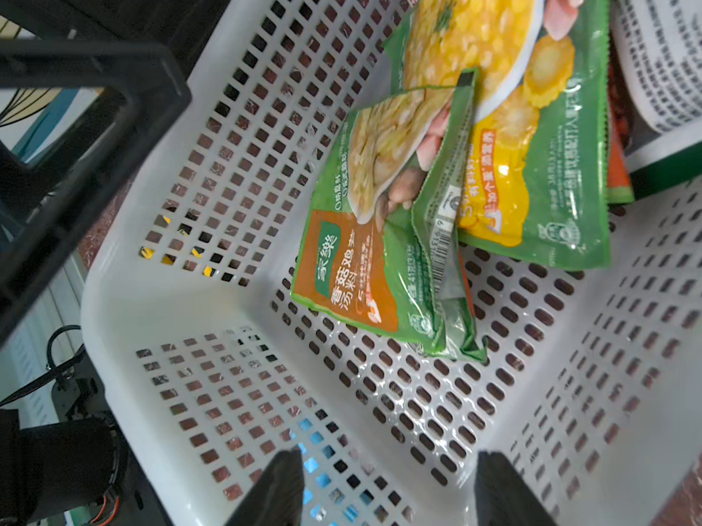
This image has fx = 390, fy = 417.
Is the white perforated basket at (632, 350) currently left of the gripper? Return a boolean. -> False
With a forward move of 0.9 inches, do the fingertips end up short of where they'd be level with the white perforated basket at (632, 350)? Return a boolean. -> True
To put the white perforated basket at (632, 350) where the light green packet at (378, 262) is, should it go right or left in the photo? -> Left.
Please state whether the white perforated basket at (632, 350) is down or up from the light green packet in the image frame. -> Down.
